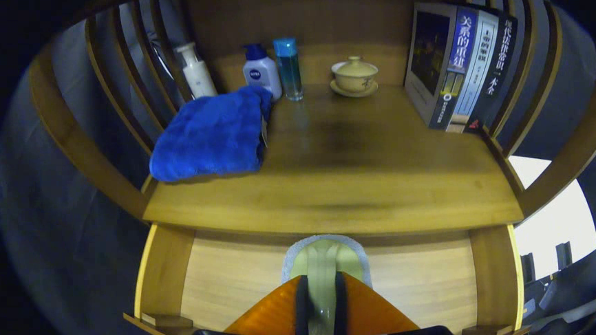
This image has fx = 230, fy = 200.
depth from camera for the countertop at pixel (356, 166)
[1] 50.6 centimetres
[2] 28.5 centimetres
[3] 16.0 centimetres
2
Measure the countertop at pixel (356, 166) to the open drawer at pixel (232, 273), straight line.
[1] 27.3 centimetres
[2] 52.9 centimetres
1
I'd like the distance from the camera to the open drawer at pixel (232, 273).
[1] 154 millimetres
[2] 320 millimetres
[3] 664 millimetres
2
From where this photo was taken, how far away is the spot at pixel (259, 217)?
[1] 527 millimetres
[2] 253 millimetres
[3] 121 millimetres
2
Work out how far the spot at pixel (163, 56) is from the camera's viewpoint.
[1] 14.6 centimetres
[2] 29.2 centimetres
2
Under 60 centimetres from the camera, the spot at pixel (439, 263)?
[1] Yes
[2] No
1
